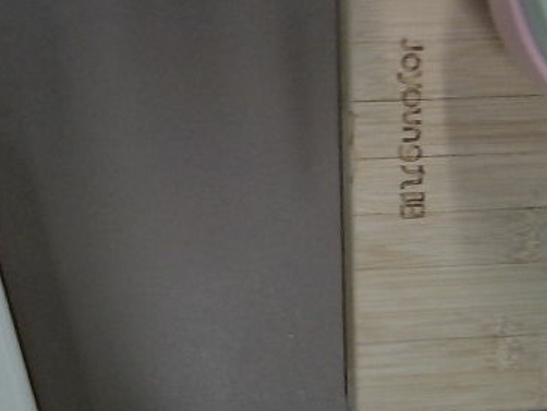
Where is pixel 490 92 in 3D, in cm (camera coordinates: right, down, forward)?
(8.4, -4.4, 27.8)

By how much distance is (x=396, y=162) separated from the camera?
10.93 inches

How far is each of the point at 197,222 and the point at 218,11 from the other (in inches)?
3.38

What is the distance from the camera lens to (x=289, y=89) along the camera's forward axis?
0.282 meters

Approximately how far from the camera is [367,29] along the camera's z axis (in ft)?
0.879

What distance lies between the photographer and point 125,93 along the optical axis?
0.274 meters

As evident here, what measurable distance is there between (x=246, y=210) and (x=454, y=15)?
0.364 ft

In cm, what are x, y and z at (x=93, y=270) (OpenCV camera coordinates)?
(-7.5, 2.7, 28.3)

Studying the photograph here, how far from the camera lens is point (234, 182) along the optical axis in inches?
11.21

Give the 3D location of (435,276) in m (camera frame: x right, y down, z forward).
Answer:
(0.065, 0.029, 0.287)

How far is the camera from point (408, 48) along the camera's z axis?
271mm

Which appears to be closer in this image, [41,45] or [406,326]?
[41,45]

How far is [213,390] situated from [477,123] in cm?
15.4

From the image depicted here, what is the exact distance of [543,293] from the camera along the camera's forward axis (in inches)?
11.57

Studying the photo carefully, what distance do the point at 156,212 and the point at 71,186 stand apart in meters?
0.036

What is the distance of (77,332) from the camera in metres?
0.287

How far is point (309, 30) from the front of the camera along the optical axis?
0.279m

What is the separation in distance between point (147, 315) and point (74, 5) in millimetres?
130

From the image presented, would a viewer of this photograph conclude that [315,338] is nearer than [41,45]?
No

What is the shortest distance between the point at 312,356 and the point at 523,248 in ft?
0.317
